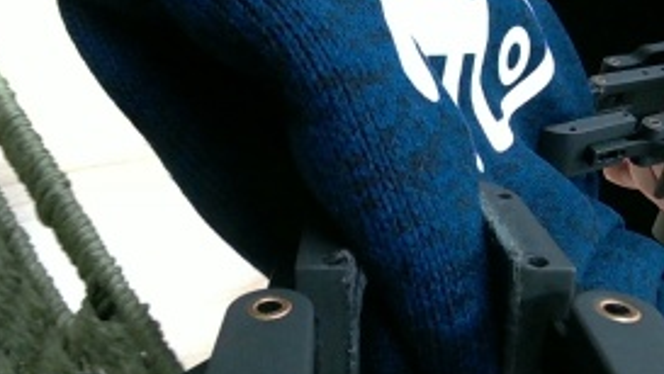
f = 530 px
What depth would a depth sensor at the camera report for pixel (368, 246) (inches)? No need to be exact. 3 inches
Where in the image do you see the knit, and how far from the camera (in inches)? (373, 144), 3 inches
